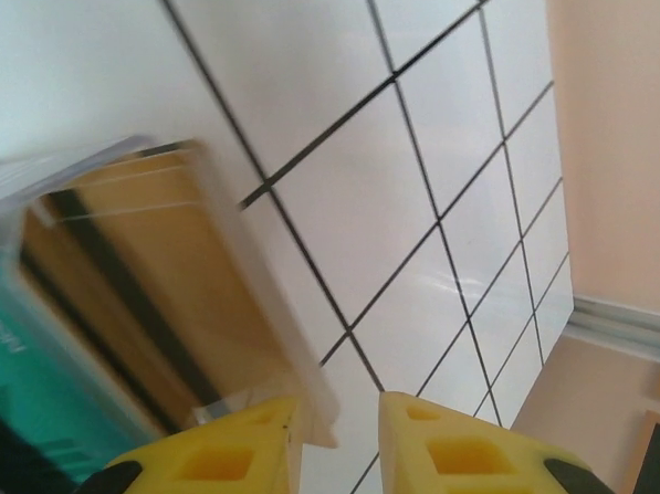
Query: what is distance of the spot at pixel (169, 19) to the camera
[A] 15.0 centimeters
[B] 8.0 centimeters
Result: [A] 15.0 centimeters
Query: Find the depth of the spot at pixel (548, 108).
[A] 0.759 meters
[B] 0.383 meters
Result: [B] 0.383 meters
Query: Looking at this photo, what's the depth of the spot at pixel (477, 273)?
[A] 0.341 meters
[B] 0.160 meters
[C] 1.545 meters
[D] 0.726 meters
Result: [A] 0.341 meters
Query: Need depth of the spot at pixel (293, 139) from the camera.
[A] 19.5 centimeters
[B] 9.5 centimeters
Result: [A] 19.5 centimeters
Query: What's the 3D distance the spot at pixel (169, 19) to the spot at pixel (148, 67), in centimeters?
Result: 1.9 centimeters.
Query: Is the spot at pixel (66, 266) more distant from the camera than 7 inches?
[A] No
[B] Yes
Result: [A] No
